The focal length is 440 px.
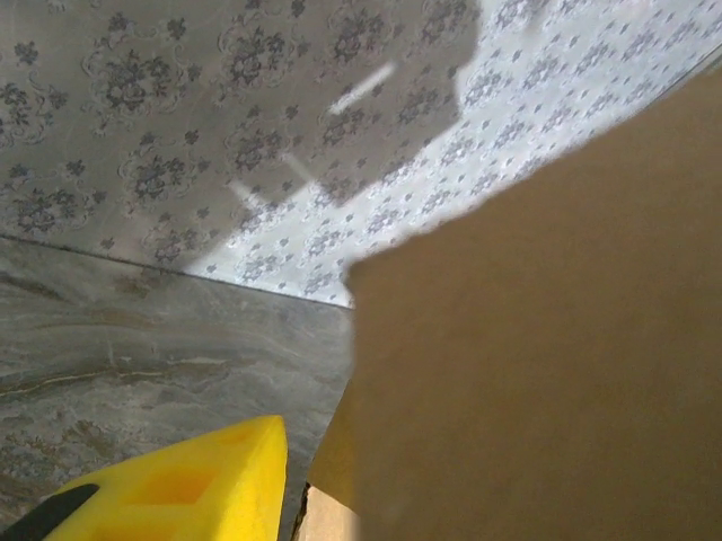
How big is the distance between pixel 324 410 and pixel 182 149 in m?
0.308

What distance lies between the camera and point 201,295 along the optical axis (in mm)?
469

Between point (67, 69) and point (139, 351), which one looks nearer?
point (67, 69)

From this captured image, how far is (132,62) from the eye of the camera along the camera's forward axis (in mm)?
292

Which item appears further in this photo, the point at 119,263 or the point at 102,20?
the point at 119,263

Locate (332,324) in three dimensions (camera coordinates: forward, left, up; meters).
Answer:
(0.658, 0.051, -0.078)

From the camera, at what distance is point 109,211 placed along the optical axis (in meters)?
0.370

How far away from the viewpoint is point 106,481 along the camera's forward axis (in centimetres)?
6.4

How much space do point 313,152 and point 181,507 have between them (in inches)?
15.98

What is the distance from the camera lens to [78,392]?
298 millimetres

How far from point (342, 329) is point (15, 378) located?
17.06 inches

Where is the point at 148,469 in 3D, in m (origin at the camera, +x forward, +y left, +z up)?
(0.069, 0.034, -0.031)

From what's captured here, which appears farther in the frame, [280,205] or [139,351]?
[280,205]

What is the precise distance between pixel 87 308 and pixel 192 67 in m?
0.204

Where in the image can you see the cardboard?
(543, 362)

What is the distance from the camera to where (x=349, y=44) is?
1.191ft

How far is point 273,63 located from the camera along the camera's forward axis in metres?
0.344

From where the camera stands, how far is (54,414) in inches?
10.92
